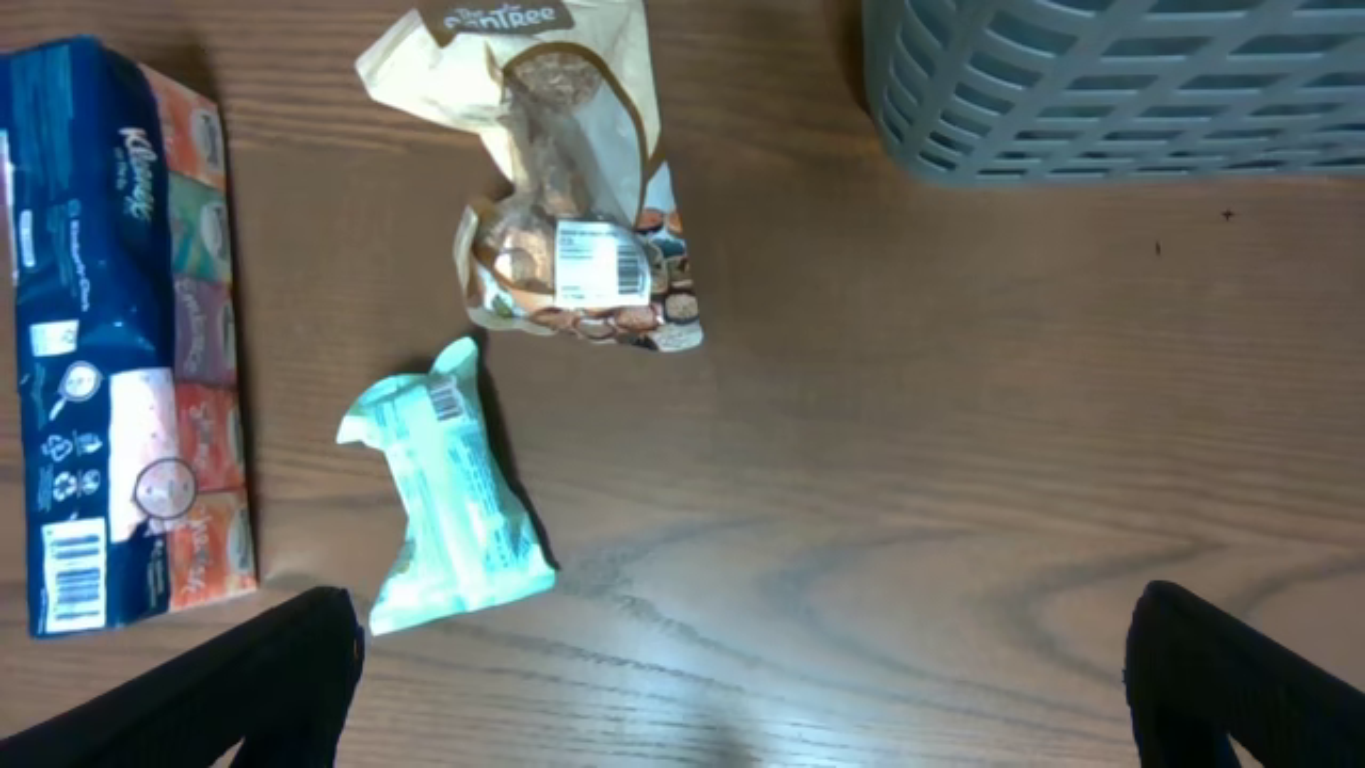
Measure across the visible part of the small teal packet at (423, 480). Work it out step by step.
Physical size ≈ 12.0 cm
Endpoints: (388, 377), (469, 613)
Size in pixels = √((469 − 388)² + (613 − 377)²) = 250 px
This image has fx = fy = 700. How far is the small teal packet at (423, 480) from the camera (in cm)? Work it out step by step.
Depth = focal length × physical size / size in pixels = 700 × 12.0 / 250 = 33.6 cm
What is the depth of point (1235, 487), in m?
0.33
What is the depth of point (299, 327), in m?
0.37
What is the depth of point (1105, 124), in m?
0.24
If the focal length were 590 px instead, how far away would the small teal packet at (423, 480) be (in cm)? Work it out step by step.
Depth = focal length × physical size / size in pixels = 590 × 12.0 / 250 = 28.3 cm
